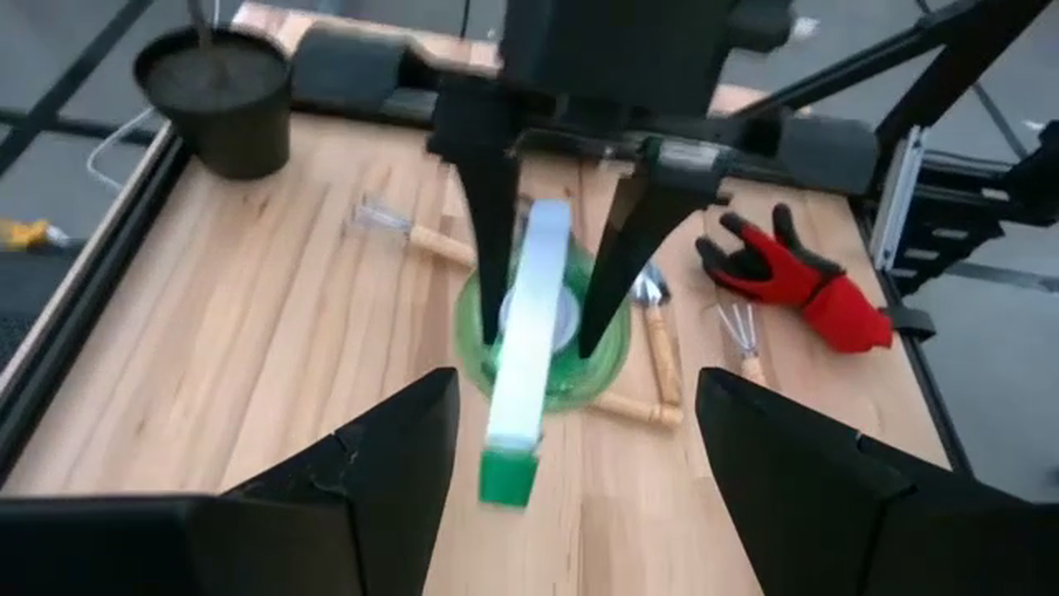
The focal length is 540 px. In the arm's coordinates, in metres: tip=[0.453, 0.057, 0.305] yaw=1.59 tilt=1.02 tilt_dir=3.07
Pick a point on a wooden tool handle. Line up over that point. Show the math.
Wooden tool handle: pixel (667, 373)
Going straight down, the gripper lands at: (552, 468)
Error right in the picture ≈ 0.145 m
Error up in the picture ≈ 0.186 m
Picture right, in the arm's axes = (cos(yaw), sin(yaw)) = (cos(1.59), sin(1.59)) = (-0.019, 1.000)
Picture up, in the arm's axes = (-sin(yaw), cos(yaw)) = (-1.000, -0.019)
Move = error right × picture right + error up × picture up = 0.145 × (-0.019, 1.000) + 0.186 × (-1.000, -0.019) = (-0.189, 0.141) m
Goal = tip + move = (0.453, 0.057) + (-0.189, 0.141) = (0.264, 0.198) m
Distance to move = √((-0.189)² + 0.141²) = 0.236 m
Lined up before moving (within 0.02 m)? 0.236 ≥ 0.02, so no
